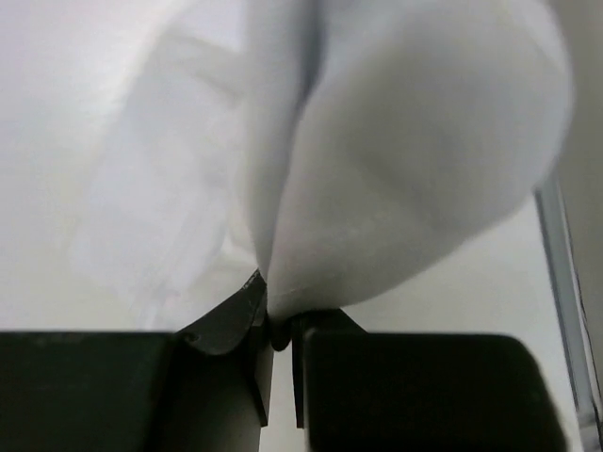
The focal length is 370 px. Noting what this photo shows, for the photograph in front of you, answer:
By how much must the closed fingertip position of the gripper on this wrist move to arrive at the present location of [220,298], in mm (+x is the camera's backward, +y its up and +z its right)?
(-93, -28, -47)

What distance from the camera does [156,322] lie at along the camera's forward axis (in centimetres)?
24.7

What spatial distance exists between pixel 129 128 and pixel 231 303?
0.526 feet

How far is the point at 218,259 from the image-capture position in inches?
9.27

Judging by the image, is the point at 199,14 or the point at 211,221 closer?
the point at 199,14

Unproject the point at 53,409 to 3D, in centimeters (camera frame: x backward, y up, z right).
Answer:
(-3.0, -1.5, -2.1)

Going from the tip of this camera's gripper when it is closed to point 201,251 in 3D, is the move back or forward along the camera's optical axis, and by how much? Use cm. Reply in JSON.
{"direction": "forward", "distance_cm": 8.5}

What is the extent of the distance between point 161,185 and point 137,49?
0.075 meters

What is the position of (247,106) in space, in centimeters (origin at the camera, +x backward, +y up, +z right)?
(-20.4, 6.9, -3.0)

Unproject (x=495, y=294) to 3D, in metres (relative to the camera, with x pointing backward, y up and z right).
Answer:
(-0.253, -0.043, 0.133)

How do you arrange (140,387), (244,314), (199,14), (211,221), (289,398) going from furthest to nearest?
1. (289,398)
2. (211,221)
3. (199,14)
4. (244,314)
5. (140,387)

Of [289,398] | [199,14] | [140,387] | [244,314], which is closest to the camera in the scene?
[140,387]

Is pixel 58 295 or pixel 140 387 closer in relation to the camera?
pixel 140 387

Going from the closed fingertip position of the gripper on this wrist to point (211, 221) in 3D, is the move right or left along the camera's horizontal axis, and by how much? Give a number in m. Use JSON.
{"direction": "left", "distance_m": 0.050}

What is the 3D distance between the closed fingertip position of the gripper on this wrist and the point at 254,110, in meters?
0.100

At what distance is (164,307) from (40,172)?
110 millimetres

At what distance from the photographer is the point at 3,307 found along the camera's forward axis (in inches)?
9.48

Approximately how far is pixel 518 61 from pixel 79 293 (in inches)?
11.80

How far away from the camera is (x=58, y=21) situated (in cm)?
19.6

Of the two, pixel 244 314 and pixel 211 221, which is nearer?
pixel 244 314

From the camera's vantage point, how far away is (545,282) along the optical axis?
0.250 m

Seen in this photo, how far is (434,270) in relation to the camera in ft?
0.820

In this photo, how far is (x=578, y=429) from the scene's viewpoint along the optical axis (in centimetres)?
28.7

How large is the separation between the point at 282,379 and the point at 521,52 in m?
0.253

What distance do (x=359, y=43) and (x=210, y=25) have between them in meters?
0.081

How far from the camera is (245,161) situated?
21.2cm

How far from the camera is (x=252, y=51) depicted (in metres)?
0.195
